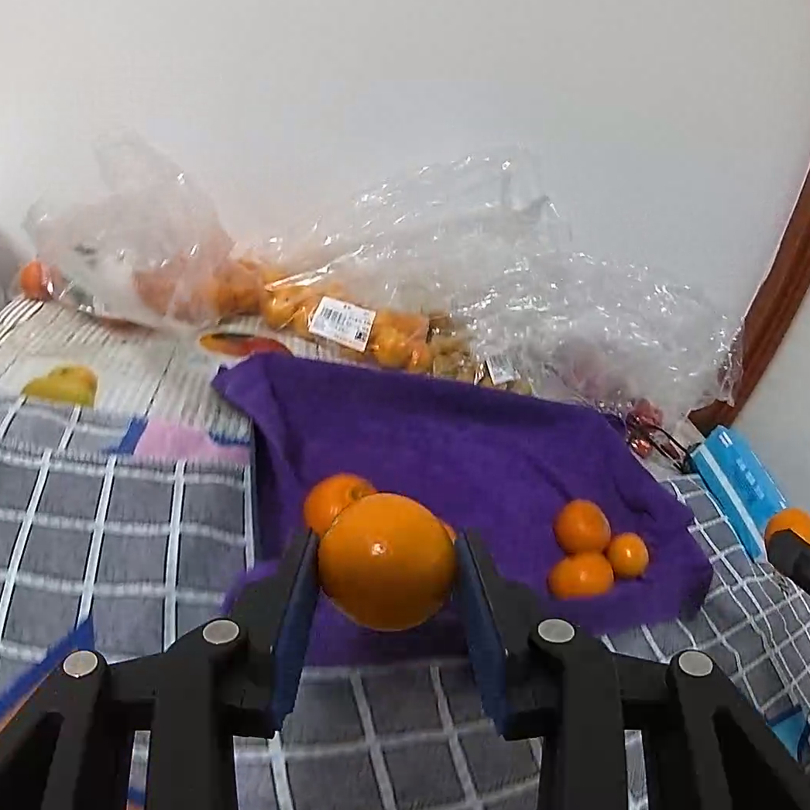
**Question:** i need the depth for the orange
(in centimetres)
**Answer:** 10.3

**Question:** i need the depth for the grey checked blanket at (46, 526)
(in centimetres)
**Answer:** 19.8

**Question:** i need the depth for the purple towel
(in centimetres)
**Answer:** 37.8

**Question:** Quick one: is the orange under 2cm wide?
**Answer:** no

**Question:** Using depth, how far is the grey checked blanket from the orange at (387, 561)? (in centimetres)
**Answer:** 20.3

